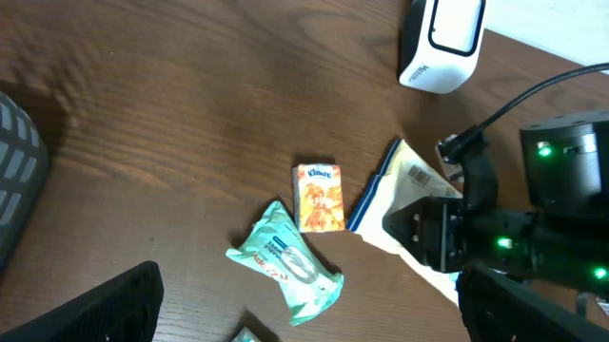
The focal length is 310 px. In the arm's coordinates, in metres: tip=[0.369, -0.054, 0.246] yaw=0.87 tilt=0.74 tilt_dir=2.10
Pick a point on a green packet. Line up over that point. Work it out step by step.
Green packet: at (273, 252)
Where the gripper would land: (239, 255)
Gap right in the picture: about 0.032 m
Gap up in the picture: about 0.004 m
Picture right, in the arm's axes = (cos(yaw), sin(yaw)) = (cos(0.87), sin(0.87)) = (0.645, 0.764)
Picture up, in the arm's axes = (-sin(yaw), cos(yaw)) = (-0.764, 0.645)
Move = gap right * picture right + gap up * picture up = 0.032 * (0.645, 0.764) + 0.004 * (-0.764, 0.645) = (0.018, 0.027) m
Goal = tip + move = (0.369, -0.054) + (0.018, 0.027) = (0.387, -0.027) m
Distance to move = sqrt(0.018^2 + 0.027^2) = 0.032 m
Lined up to begin with (within 0.02 m)? 0.032 >= 0.02, so no
